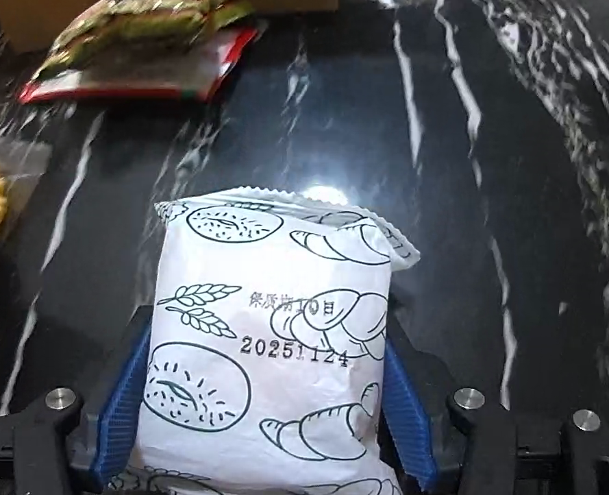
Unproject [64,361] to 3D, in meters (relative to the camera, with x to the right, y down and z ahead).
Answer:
(-0.088, 0.045, 0.137)

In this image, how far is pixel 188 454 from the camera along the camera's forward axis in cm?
8.6

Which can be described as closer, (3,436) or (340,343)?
(3,436)

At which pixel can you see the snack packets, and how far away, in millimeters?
[151, 22], 151 millimeters

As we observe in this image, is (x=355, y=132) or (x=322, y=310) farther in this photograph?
(x=355, y=132)

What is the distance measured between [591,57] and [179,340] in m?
0.27

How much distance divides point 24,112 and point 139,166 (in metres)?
0.11

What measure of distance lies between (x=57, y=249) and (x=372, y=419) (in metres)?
0.14

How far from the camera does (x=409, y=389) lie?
86 mm

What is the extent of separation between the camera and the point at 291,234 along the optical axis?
0.363 feet

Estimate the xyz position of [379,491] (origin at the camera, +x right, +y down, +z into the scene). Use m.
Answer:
(0.019, 0.060, 0.090)

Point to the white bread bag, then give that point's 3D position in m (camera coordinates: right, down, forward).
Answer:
(275, 352), at (-0.006, 0.024, 0.095)

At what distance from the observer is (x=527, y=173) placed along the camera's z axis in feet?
0.53

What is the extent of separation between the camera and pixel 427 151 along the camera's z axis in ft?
0.56

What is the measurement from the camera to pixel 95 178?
175 millimetres

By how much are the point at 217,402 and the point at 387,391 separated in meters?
0.04

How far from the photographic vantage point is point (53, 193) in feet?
0.57

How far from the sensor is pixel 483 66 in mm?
193

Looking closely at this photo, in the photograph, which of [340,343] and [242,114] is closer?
[340,343]

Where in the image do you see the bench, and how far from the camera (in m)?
(514, 146), 0.168 m
